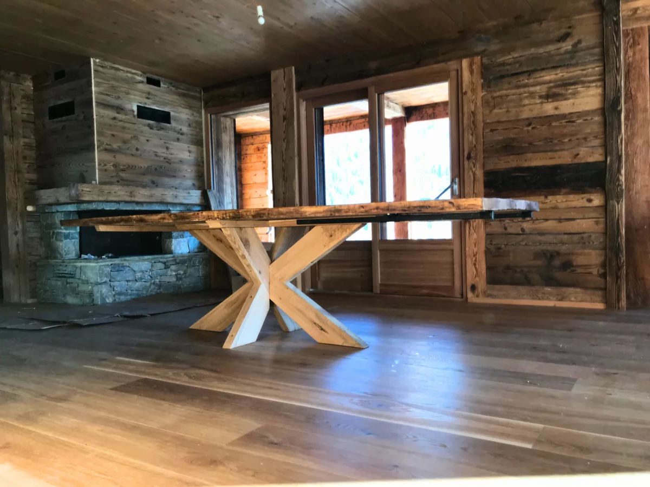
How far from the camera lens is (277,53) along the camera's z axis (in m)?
4.47

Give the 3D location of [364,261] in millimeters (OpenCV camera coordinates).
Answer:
(388, 172, 4695)

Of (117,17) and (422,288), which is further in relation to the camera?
(422,288)

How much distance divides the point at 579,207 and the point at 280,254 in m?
2.35

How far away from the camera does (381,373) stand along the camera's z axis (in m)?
2.09

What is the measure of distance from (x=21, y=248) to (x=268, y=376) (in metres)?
3.84

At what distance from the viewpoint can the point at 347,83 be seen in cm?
460

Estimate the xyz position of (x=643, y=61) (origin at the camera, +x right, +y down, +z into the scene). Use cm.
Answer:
(232, -132, 351)

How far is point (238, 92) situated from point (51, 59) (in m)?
1.78

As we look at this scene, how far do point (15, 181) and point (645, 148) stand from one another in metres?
5.51

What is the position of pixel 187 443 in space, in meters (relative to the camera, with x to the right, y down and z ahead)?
(-0.41, 0.60, 1.45)

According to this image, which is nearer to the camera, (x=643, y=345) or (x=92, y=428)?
(x=92, y=428)

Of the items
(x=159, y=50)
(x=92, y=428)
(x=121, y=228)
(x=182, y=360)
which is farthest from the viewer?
(x=159, y=50)

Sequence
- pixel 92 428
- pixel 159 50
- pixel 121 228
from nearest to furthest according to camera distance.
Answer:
pixel 92 428 → pixel 121 228 → pixel 159 50

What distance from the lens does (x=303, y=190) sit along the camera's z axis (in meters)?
4.91

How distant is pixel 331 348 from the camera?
2576 millimetres

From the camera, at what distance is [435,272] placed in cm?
428

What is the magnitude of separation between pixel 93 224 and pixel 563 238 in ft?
11.1

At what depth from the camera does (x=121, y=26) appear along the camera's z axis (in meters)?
3.80

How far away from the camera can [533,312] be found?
346 cm

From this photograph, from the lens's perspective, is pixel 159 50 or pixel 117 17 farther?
pixel 159 50

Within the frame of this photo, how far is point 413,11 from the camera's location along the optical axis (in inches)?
143

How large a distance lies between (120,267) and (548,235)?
382cm
